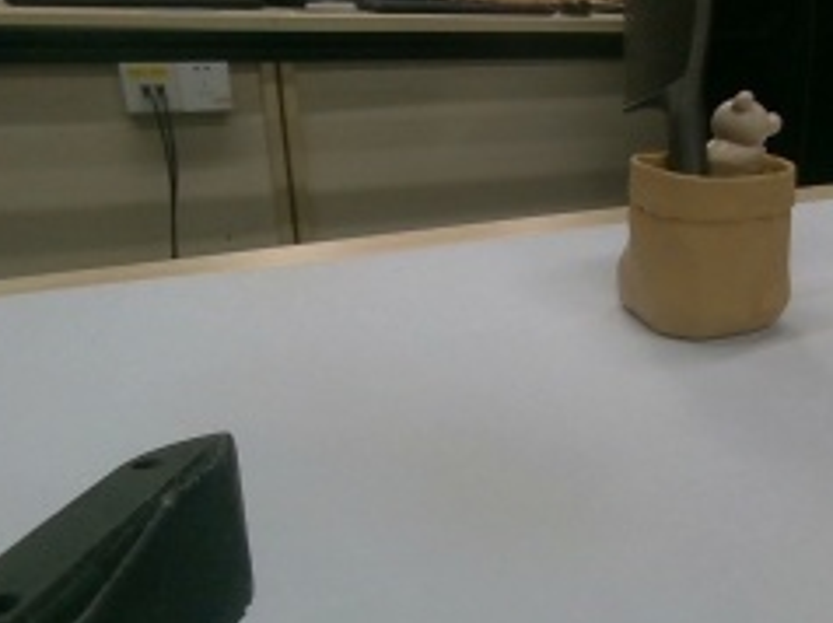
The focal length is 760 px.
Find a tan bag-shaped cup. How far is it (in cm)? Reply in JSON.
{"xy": [701, 264], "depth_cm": 34.2}
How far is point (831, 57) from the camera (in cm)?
131.3
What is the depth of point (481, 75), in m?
1.510
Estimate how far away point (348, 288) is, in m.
0.402
